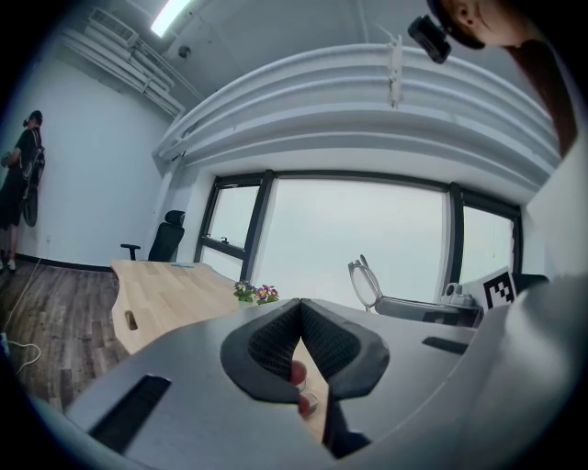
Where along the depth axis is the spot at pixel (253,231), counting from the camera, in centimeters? 126.6 cm
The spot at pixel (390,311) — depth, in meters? 0.146 m
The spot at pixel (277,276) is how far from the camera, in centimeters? 121.9 cm
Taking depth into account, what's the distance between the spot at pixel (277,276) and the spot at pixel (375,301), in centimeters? 112.7 cm
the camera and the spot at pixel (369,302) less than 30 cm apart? yes
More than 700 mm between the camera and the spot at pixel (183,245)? yes
